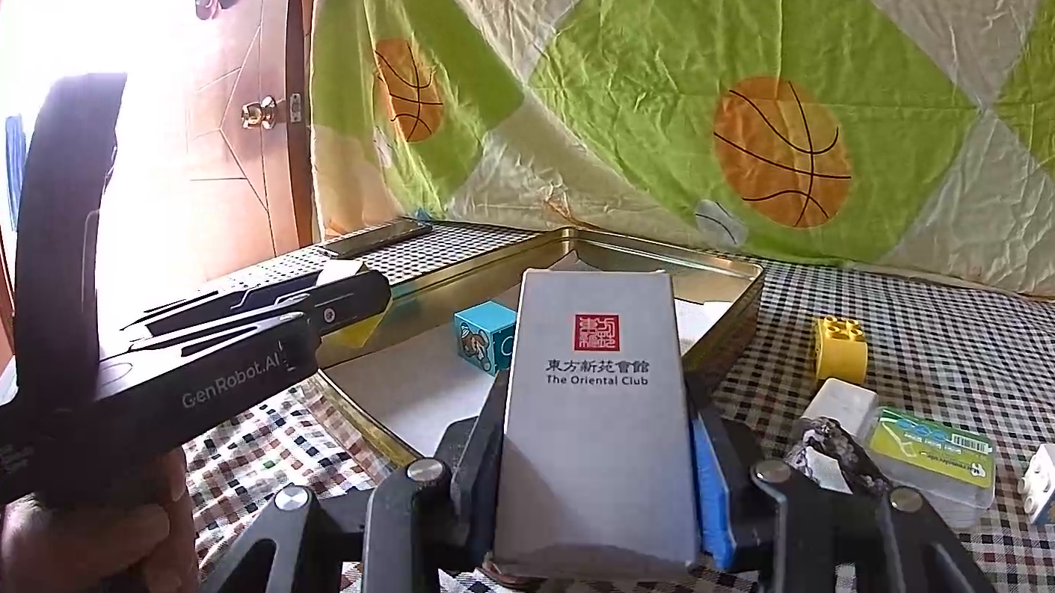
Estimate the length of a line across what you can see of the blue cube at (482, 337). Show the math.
True span ≈ 4.3 cm
Edge pixels: (479, 367), (486, 302)
Apparent span = √((486 - 479)² + (367 - 302)²) = 65 px
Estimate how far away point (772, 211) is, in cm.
47.6
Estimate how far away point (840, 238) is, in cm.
45.6
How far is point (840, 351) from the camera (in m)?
0.247
